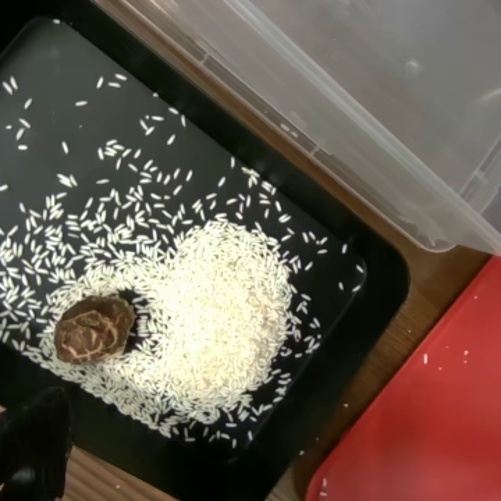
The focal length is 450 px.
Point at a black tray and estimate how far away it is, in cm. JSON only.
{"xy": [199, 471], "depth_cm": 28.1}
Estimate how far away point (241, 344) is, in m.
0.285
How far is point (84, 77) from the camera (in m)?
0.249
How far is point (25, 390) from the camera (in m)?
0.242
